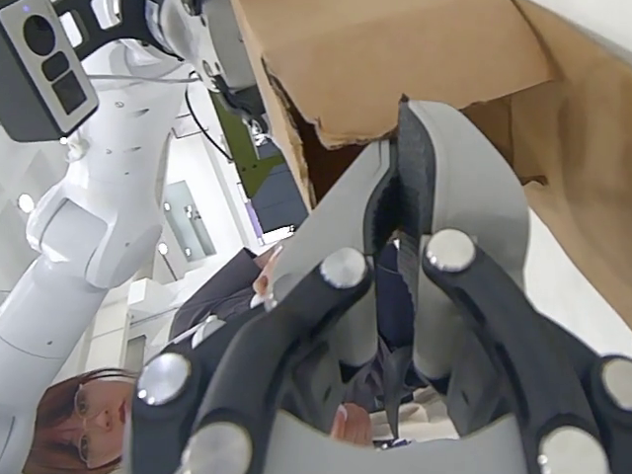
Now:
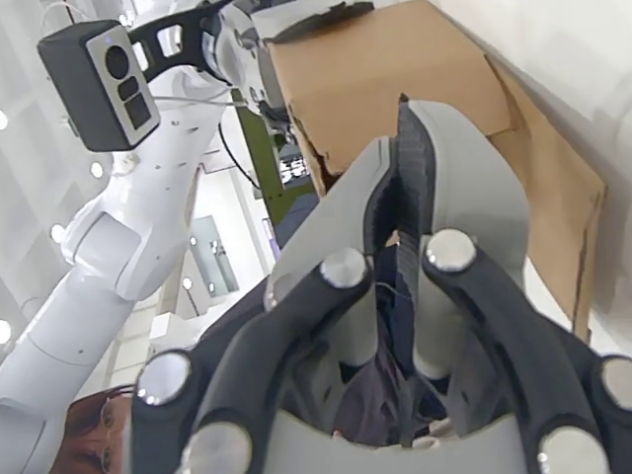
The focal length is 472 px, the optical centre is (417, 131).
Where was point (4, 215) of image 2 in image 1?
out of view
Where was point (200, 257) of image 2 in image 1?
[175, 222]
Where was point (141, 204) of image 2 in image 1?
[103, 190]
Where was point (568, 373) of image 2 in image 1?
on the gripper
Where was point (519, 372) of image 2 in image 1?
on the gripper
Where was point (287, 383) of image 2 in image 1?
on the gripper
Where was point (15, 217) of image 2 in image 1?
out of view
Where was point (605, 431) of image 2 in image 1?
on the gripper
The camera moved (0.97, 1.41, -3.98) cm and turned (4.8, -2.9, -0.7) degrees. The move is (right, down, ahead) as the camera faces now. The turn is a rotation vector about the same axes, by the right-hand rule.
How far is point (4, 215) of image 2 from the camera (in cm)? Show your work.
Same point in image 1: out of view, so can't triangulate
Estimated depth: about 477.4 cm
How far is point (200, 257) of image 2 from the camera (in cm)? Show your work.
Same point in image 1: (175, 222)
Lens distortion: small
Corrected for the turn = (175, 222) rotated by (-4.8, 2.9, 0.7) degrees = (199, 258)
Shift in x = 199 - 200 = -1 px, too small to triangulate
Estimated depth: about 583.6 cm
